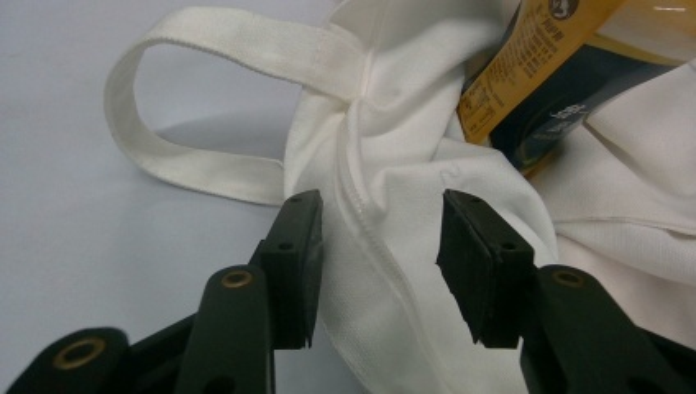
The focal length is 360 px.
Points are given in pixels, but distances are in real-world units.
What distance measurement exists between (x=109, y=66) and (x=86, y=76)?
0.013 metres

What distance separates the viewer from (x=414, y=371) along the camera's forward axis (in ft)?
0.302

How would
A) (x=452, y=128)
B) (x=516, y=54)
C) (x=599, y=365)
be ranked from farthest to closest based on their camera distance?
(x=452, y=128) → (x=516, y=54) → (x=599, y=365)

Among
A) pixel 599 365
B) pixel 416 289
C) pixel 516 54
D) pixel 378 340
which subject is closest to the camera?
pixel 599 365

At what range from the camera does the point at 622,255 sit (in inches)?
6.13

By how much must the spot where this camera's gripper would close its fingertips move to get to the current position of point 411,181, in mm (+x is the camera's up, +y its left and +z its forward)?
(12, -11, 7)

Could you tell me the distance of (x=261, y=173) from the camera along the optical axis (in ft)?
0.588

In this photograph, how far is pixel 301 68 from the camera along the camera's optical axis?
0.140 meters

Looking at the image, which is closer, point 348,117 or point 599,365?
point 599,365

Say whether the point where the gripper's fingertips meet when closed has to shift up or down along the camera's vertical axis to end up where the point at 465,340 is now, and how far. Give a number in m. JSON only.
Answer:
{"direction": "down", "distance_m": 0.040}

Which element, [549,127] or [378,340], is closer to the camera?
[378,340]

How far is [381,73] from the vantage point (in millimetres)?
157

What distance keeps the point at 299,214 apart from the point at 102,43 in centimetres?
20.3

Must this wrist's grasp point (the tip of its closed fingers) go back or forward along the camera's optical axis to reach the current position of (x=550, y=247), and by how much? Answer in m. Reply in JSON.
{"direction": "forward", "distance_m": 0.031}

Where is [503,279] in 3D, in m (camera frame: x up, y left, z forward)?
(-0.017, -0.031, 0.071)

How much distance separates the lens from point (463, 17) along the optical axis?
0.543 feet

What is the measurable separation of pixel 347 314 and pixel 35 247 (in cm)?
16.1

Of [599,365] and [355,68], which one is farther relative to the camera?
[355,68]

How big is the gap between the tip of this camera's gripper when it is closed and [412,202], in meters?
0.014

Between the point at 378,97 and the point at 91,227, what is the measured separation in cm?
15.0

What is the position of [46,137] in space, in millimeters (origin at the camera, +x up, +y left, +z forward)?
(31, 156, 183)

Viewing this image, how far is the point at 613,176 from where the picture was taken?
0.536ft

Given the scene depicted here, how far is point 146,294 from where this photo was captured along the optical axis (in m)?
0.163

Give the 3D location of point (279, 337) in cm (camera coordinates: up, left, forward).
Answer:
(-3.0, 1.4, 7.5)

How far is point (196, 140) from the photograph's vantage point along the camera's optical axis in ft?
0.633

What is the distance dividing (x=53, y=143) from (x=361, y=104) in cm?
16.3

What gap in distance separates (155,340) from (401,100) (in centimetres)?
12.6
